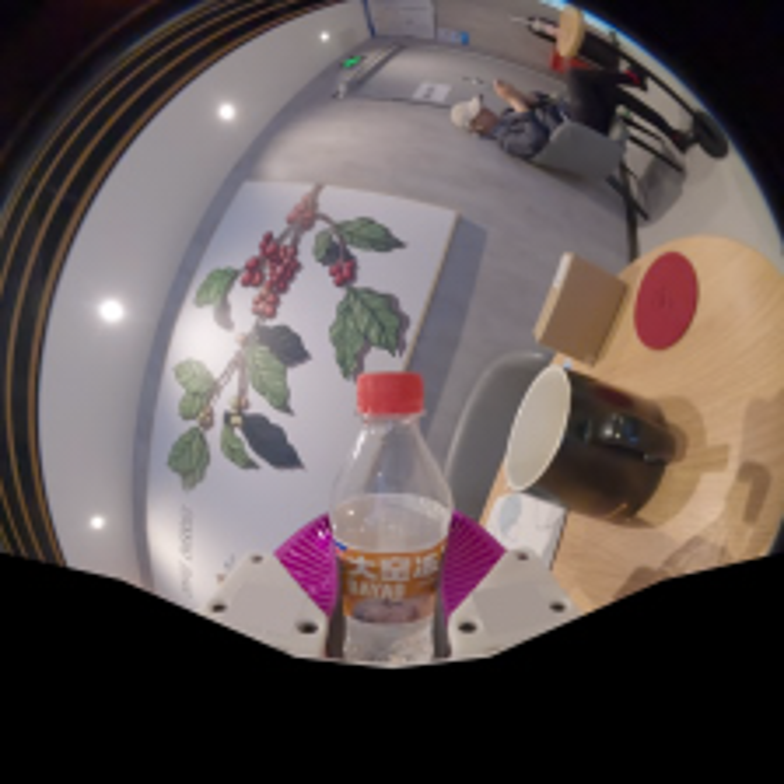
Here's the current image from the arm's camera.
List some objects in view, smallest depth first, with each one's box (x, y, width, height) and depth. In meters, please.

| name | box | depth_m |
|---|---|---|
| black mug | [504, 364, 172, 154] | 0.141 |
| brown cardboard box | [536, 252, 90, 112] | 0.258 |
| gray chair | [444, 354, 109, 168] | 1.045 |

